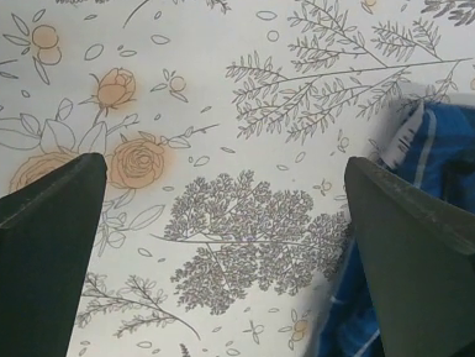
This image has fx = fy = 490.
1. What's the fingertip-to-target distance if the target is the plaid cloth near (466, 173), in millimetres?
It's 195 mm.
